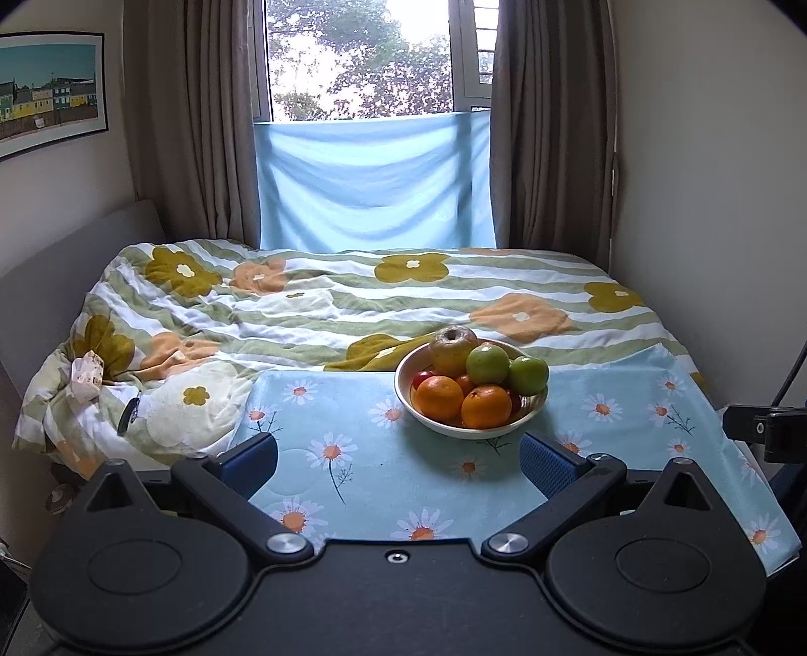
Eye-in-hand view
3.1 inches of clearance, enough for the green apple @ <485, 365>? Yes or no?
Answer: Yes.
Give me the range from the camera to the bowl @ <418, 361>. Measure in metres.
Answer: Approximately 0.534 metres.
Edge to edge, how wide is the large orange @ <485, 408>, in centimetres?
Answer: Approximately 5.8 centimetres.
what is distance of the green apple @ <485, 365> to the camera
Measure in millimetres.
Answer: Approximately 436 millimetres.
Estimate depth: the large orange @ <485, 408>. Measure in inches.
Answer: Approximately 16.1 inches.
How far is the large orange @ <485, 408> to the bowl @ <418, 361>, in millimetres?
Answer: Approximately 151 millimetres.
